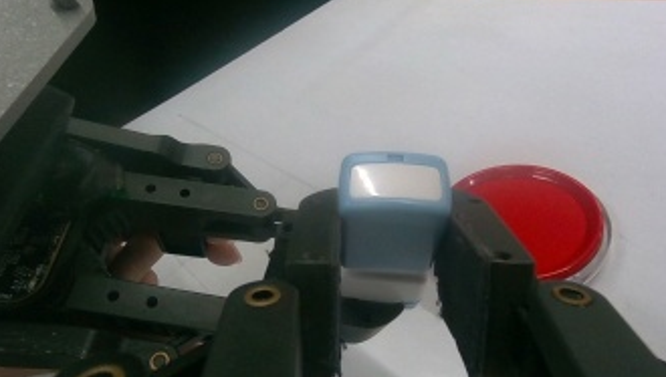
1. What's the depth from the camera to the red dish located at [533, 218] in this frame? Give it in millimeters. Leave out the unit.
202
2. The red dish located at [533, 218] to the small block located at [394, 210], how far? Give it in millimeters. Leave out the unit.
142
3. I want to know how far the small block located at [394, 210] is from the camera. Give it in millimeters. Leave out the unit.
87
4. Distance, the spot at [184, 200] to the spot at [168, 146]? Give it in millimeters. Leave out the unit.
19
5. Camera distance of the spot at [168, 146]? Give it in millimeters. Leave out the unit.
141
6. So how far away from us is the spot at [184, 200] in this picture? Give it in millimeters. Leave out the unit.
135
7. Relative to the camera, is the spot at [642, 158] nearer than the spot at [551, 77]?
yes
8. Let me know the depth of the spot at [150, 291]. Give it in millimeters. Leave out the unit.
119
